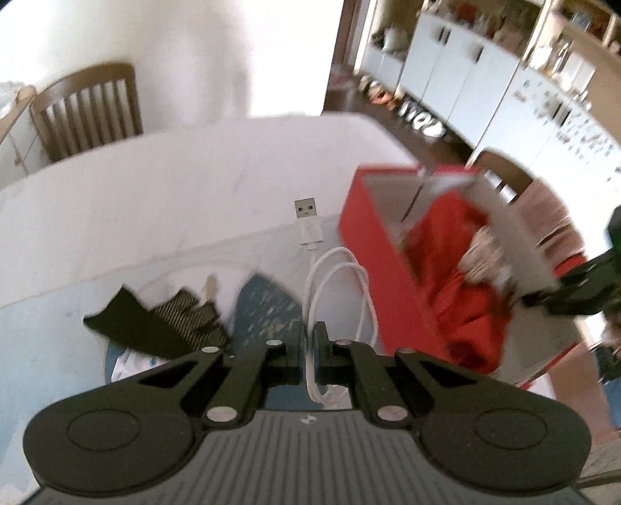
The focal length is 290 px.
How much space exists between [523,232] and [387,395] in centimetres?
35.2

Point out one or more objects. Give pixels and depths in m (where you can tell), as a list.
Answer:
- wooden chair (89, 108): 0.743 m
- red cardboard box (372, 268): 0.297 m
- dark patterned cloth (163, 322): 0.268 m
- coiled white USB cable (341, 279)
- white table (155, 194): 0.380 m

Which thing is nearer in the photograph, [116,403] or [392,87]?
[116,403]

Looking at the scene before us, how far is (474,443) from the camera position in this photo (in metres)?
0.044

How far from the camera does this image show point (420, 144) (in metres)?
1.961

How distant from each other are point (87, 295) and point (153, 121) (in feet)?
3.284

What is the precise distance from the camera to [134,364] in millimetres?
248

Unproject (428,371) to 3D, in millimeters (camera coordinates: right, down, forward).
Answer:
(38, 36, 81)

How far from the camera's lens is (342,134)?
52.3 centimetres

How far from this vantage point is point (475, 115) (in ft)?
5.286

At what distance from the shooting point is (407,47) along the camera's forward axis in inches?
79.76

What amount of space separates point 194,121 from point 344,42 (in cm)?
228.1

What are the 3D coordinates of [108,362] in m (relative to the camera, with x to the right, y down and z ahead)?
(-0.215, 0.112, 0.245)

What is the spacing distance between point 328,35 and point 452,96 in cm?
127.5

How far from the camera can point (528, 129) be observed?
127.2 cm

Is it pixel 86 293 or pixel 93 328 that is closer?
pixel 93 328

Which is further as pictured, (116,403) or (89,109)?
(89,109)

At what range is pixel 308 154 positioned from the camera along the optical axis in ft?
1.544
